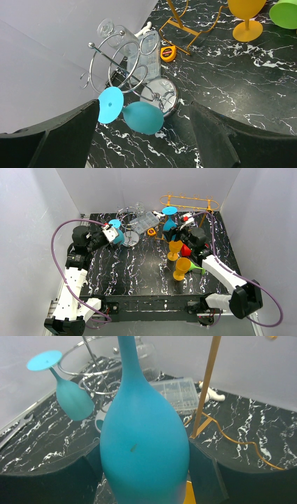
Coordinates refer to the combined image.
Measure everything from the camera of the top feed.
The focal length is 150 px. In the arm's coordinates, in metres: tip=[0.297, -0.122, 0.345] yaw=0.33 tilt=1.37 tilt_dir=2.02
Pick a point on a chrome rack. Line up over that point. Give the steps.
Chrome rack: pixel (167, 91)
Spot straight below the gripper: (207, 138)
Offset right in the image ≈ -0.099 m
Offset up in the image ≈ 0.152 m
Image right, in the arm's axes = (cos(yaw), sin(yaw)) = (cos(0.33), sin(0.33)) = (0.946, 0.324)
Image up, in the arm's axes = (-sin(yaw), cos(yaw)) = (-0.324, 0.946)
Move = offset right · image right + offset up · image up = -0.099 · (0.946, 0.324) + 0.152 · (-0.324, 0.946) = (-0.143, 0.112) m
New position = tip + move = (0.297, -0.122) + (-0.143, 0.112) = (0.154, -0.010) m
Length of the move = √((-0.143)² + 0.112²) = 0.182 m
Lined up already (within 0.02 m)? 0.182 ≥ 0.02, so no
